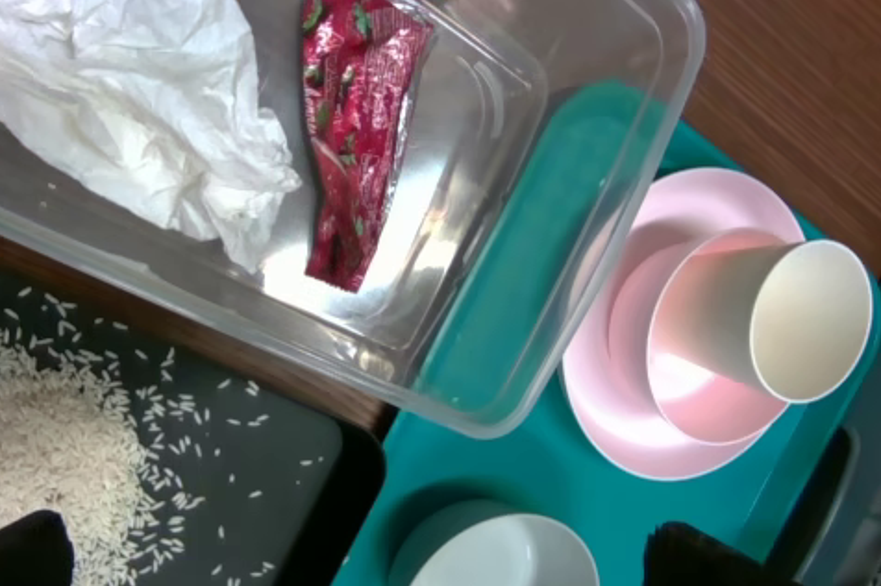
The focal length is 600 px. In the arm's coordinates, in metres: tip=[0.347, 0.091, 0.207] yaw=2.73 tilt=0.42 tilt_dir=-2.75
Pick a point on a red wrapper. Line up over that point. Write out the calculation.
Red wrapper: at (365, 41)
Where the gripper would land: (233, 337)
Offset right in the picture ≈ 0.055 m
Offset up in the picture ≈ 0.131 m
Picture right, in the arm's axes = (cos(yaw), sin(yaw)) = (cos(2.73), sin(2.73)) = (-0.916, 0.400)
Picture up, in the arm's axes = (-sin(yaw), cos(yaw)) = (-0.400, -0.916)
Move = offset right × picture right + offset up × picture up = 0.055 × (-0.916, 0.400) + 0.131 × (-0.400, -0.916) = (-0.103, -0.098) m
Goal = tip + move = (0.347, 0.091) + (-0.103, -0.098) = (0.244, -0.007) m
Length of the move = √((-0.103)² + (-0.098)²) = 0.142 m
Lined up before the move (within 0.02 m)? 0.142 ≥ 0.02, so no
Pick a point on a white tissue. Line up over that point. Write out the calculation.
White tissue: at (113, 78)
Where the gripper would land: (233, 337)
Offset right in the picture ≈ -0.046 m
Offset up in the picture ≈ 0.109 m
Picture right, in the arm's axes = (cos(yaw), sin(yaw)) = (cos(2.73), sin(2.73)) = (-0.916, 0.400)
Picture up, in the arm's axes = (-sin(yaw), cos(yaw)) = (-0.400, -0.916)
Move = offset right × picture right + offset up × picture up = -0.046 × (-0.916, 0.400) + 0.109 × (-0.400, -0.916) = (-0.001, -0.118) m
Goal = tip + move = (0.347, 0.091) + (-0.001, -0.118) = (0.346, -0.027) m
Length of the move = √((-0.001)² + (-0.118)²) = 0.118 m
Lined up before the move (within 0.02 m)? 0.118 ≥ 0.02, so no
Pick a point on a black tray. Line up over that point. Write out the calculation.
Black tray: at (291, 527)
Where the gripper would land: (233, 337)
Offset right in the picture ≈ 0.029 m
Offset up in the picture ≈ -0.106 m
Picture right, in the arm's axes = (cos(yaw), sin(yaw)) = (cos(2.73), sin(2.73)) = (-0.916, 0.400)
Picture up, in the arm's axes = (-sin(yaw), cos(yaw)) = (-0.400, -0.916)
Move = offset right × picture right + offset up × picture up = 0.029 × (-0.916, 0.400) + (-0.106) × (-0.400, -0.916) = (0.016, 0.109) m
Goal = tip + move = (0.347, 0.091) + (0.016, 0.109) = (0.363, 0.200) m
Length of the move = √(0.016² + 0.109²) = 0.110 m
Lined up before the move (within 0.02 m)? 0.110 ≥ 0.02, so no
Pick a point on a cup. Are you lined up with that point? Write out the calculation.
Cup: at (763, 318)
Where the gripper would land: (233, 337)
Offset right in the picture ≈ 0.244 m
Offset up in the picture ≈ 0.011 m
Picture right, in the arm's axes = (cos(yaw), sin(yaw)) = (cos(2.73), sin(2.73)) = (-0.916, 0.400)
Picture up, in the arm's axes = (-sin(yaw), cos(yaw)) = (-0.400, -0.916)
Move = offset right × picture right + offset up × picture up = 0.244 × (-0.916, 0.400) + 0.011 × (-0.400, -0.916) = (-0.228, 0.088) m
Goal = tip + move = (0.347, 0.091) + (-0.228, 0.088) = (0.119, 0.179) m
Length of the move = √((-0.228)² + 0.088²) = 0.244 m
Lined up (within 0.02 m)? 0.244 ≥ 0.02, so no
